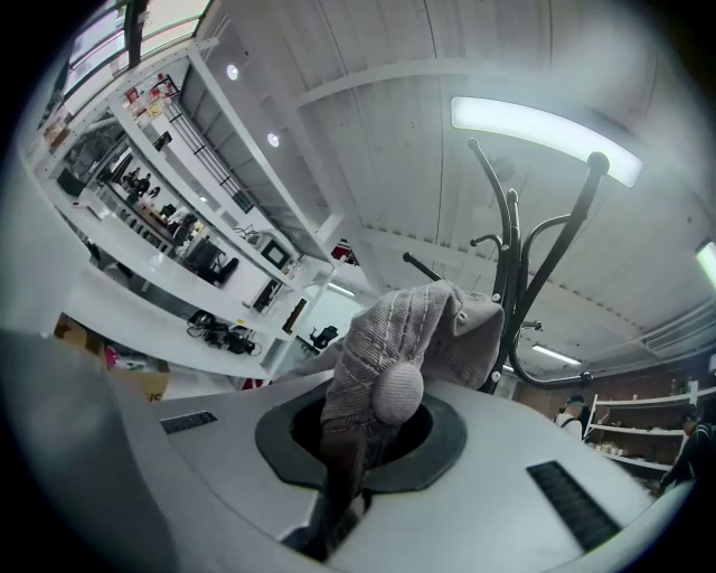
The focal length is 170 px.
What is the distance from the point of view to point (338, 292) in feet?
18.557

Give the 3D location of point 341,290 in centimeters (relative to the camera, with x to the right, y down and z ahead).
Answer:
(-72.4, 13.6, 545.9)

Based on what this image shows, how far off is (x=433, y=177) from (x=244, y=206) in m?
6.429

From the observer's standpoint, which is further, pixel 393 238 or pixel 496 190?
pixel 393 238

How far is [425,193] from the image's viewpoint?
1.567 meters

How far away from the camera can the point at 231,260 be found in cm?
417.7

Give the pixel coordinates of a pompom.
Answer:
[397,392]

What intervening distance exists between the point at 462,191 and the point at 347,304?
15.070ft

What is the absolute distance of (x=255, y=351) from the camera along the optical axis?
1499 millimetres

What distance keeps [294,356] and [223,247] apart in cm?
412.4

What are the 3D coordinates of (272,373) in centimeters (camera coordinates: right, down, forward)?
(-84.5, 80.3, 134.5)

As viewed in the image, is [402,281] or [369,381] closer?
[369,381]

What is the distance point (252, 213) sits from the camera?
193.11 inches

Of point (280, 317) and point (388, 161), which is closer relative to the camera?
point (388, 161)

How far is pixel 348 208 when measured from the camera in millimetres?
2188

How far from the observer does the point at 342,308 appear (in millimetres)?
5403

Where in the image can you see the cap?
(472,336)

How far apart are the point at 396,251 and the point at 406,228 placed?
62.7cm

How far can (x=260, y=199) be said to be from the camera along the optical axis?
1.199 metres
